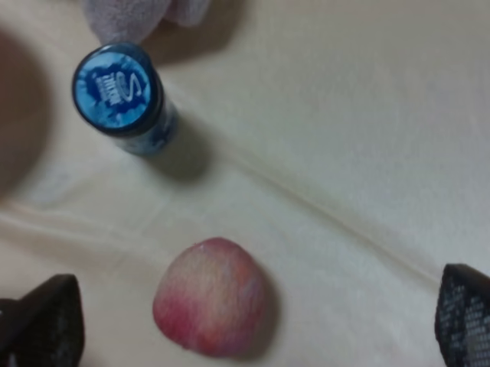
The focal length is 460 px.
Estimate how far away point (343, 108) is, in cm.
34.6
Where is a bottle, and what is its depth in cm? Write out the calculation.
Position in the image: (119, 92)
Edge pixels: (86, 121), (160, 82)
Size in pixels = √((160 - 86)² + (121 - 82)²) = 84 px
True size ≈ 4.6 cm
Depth = focal length × true size / size in pixels = 460 × 4.6 / 84 = 25.2 cm
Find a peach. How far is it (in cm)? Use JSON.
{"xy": [210, 297], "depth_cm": 26.4}
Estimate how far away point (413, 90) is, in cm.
35.0
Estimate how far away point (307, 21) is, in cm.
35.1
